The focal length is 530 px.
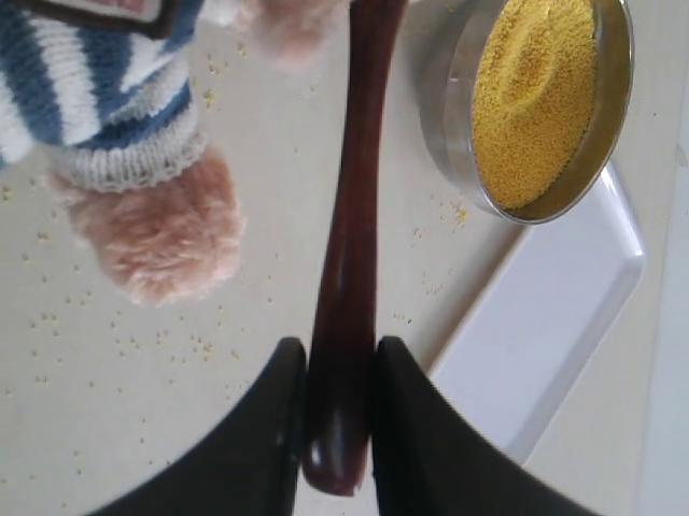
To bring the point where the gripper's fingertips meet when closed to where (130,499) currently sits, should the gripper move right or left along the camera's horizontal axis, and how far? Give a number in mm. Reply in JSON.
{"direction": "left", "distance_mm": 24}

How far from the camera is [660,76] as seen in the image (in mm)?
467

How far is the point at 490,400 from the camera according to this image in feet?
1.479

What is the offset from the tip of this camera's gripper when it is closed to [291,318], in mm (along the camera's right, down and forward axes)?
(-29, 16, 186)

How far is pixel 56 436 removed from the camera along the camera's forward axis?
24.7 cm

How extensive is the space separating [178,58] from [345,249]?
0.077 meters

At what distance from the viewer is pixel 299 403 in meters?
0.093

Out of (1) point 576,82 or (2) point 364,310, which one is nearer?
(2) point 364,310

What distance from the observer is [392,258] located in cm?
34.0

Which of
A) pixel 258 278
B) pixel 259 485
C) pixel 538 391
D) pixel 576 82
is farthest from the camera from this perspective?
pixel 538 391

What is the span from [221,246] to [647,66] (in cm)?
43.7

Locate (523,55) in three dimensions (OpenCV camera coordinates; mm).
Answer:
(100, -100, 295)

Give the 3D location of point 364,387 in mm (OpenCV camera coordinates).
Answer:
(4, 30, 106)

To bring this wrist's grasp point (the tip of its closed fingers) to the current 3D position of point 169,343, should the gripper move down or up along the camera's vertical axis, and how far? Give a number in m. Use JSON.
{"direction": "down", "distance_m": 0.022}

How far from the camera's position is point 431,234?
35.6cm

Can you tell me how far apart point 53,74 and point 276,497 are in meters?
0.093

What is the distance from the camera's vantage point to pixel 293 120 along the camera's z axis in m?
0.272

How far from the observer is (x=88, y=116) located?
0.123 metres

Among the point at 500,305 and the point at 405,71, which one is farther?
the point at 500,305

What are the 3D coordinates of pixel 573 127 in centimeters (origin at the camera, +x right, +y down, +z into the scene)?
(14.5, -6.8, 33.7)

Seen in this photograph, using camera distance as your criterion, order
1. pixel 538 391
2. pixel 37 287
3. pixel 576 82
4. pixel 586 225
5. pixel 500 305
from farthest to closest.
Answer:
pixel 538 391 > pixel 586 225 > pixel 500 305 > pixel 576 82 > pixel 37 287

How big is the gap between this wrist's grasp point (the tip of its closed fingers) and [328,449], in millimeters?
20

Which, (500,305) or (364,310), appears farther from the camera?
(500,305)

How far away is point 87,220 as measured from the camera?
14.6cm

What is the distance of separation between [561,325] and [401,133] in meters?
0.276

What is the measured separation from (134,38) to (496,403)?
0.428m

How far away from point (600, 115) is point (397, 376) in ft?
0.979
